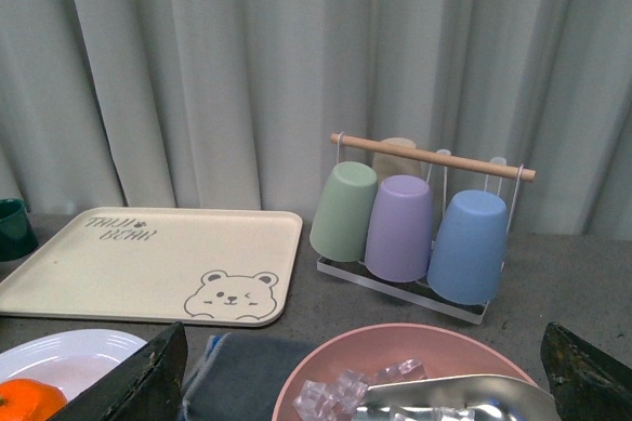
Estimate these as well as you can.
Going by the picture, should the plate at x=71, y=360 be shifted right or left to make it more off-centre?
left
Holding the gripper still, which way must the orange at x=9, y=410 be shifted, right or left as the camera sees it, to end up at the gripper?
right
